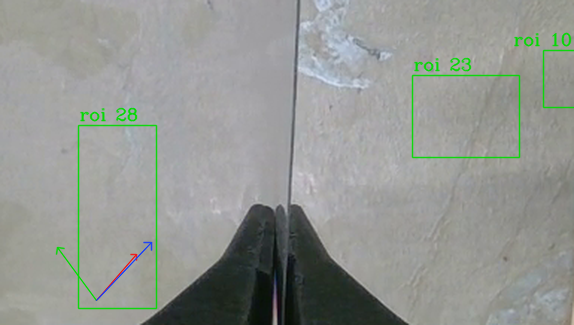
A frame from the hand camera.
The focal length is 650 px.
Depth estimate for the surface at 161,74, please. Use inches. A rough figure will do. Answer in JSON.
{"answer_in": 9}

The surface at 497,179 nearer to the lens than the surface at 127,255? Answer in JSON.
{"answer": true}

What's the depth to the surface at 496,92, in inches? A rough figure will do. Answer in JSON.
{"answer_in": 7}

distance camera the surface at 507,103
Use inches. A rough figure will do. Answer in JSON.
{"answer_in": 7}

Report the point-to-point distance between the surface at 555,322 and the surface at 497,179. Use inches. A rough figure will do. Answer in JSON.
{"answer_in": 2}

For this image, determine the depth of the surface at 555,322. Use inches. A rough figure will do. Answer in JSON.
{"answer_in": 8}

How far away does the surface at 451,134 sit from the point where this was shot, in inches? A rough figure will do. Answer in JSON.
{"answer_in": 8}

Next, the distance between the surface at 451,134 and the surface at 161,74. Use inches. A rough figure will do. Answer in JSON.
{"answer_in": 4}

